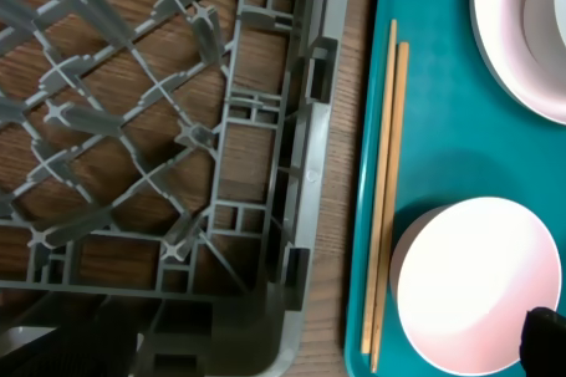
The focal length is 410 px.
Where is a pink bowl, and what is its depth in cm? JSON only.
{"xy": [479, 285], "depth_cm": 30.4}
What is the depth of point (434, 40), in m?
0.295
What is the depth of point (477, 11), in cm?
28.4
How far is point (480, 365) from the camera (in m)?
0.269
